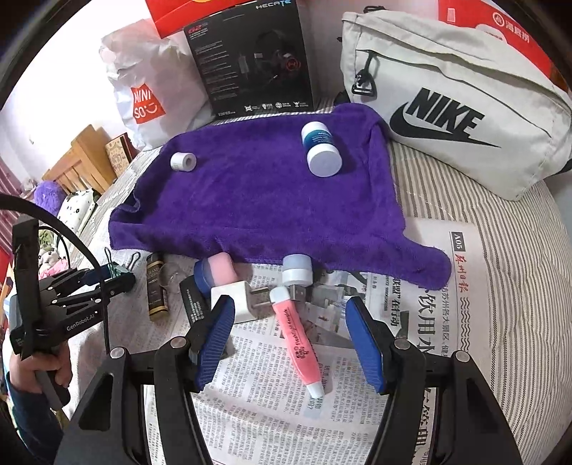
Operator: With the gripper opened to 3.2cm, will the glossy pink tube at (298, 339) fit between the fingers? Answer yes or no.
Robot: yes
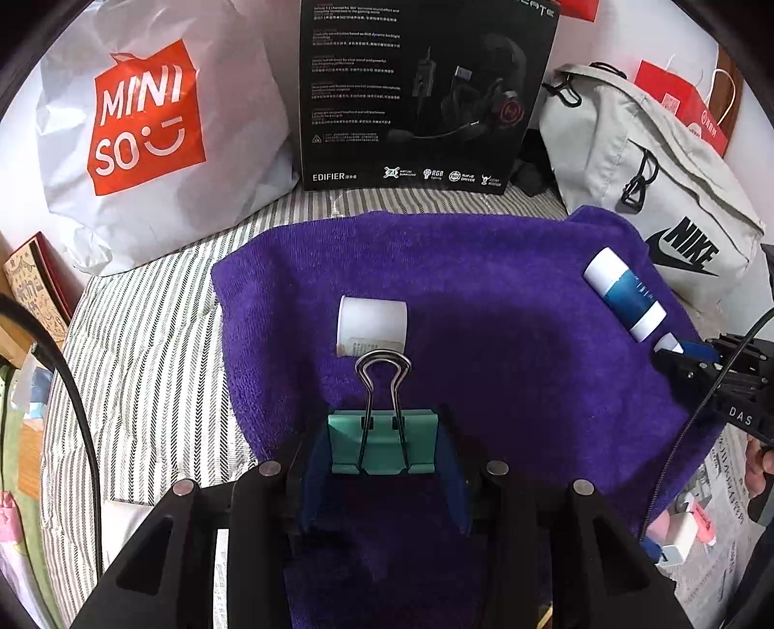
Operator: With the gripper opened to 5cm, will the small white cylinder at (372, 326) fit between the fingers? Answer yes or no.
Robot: yes
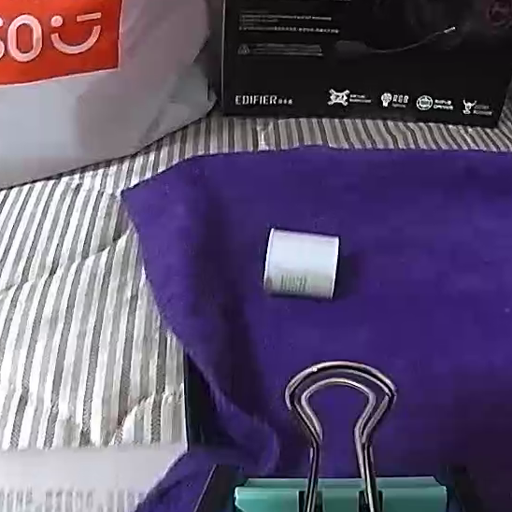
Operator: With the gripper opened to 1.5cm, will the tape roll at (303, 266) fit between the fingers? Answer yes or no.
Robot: no
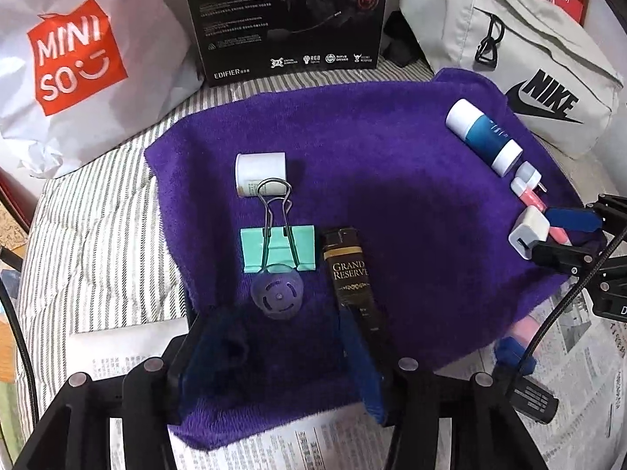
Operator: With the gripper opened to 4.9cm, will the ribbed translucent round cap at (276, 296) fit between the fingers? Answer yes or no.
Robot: yes
